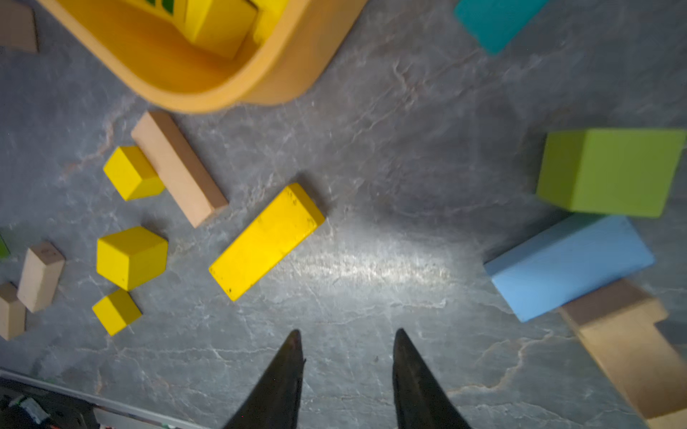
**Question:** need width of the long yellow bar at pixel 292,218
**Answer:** approximately 2.9 centimeters

